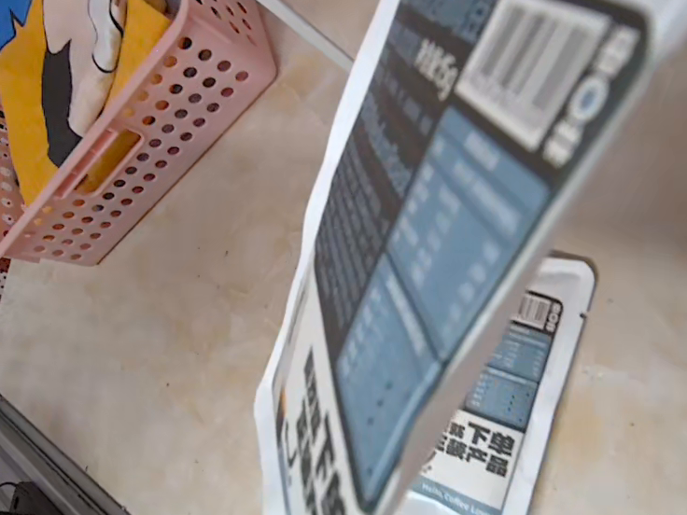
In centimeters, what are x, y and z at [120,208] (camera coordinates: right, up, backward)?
(-17.0, 3.3, -47.7)

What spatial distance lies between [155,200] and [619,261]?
0.340 m

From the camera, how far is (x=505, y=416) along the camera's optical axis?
0.268 metres

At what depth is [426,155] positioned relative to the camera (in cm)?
8.9

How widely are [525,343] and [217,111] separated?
263 millimetres

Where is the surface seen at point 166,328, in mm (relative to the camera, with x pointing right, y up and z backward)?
(-129, -50, -448)

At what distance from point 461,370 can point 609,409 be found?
0.211m

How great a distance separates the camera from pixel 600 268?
26.8 centimetres

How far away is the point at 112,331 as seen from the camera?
494 millimetres

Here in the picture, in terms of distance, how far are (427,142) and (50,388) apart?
537 mm

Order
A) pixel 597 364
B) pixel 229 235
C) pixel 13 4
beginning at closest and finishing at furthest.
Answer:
pixel 597 364 < pixel 229 235 < pixel 13 4

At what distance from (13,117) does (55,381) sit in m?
0.207

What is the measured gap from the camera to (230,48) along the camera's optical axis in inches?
15.49

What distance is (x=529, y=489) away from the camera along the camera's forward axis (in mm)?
258

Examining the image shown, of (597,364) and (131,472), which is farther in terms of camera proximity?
(131,472)

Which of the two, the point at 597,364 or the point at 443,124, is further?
the point at 597,364

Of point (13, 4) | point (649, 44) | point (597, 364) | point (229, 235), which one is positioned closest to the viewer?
point (649, 44)

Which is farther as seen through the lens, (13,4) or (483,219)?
(13,4)

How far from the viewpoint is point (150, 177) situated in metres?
0.464

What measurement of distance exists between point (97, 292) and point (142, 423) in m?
0.129

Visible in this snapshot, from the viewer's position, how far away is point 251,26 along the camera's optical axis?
0.427m

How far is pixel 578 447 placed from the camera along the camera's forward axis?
0.255 metres

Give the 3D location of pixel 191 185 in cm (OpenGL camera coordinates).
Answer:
(-11.3, 4.8, -46.8)
